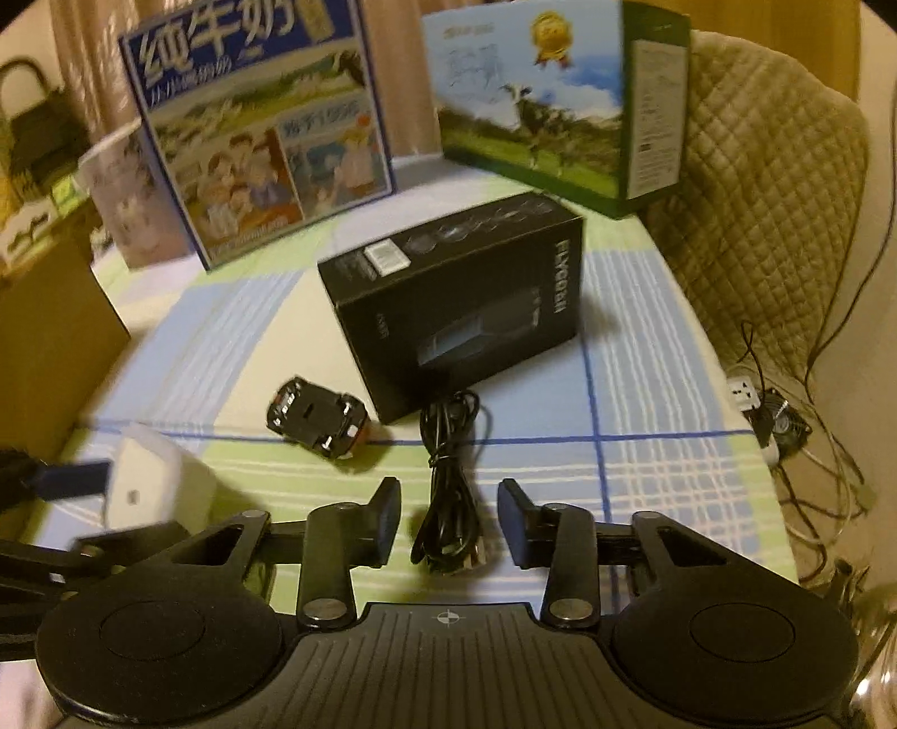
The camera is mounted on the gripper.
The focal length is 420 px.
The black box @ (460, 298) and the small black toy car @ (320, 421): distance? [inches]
Around 3.6 inches.
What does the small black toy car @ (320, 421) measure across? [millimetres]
Around 32 millimetres.
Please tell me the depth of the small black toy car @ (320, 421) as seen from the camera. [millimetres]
Around 200 millimetres.
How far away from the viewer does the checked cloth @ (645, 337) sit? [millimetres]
Around 236 millimetres.
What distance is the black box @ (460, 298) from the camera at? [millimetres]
Around 185 millimetres.
